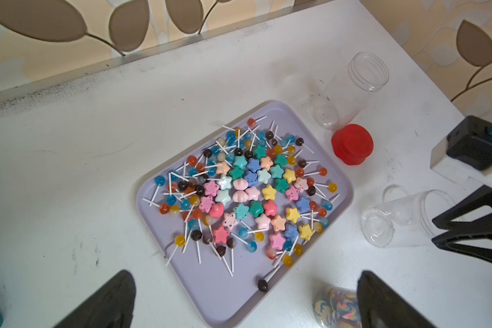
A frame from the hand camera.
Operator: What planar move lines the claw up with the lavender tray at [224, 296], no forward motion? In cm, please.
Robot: left by 3.0 cm, down by 20.8 cm
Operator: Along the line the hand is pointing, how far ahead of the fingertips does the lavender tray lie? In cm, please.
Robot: 12.8 cm
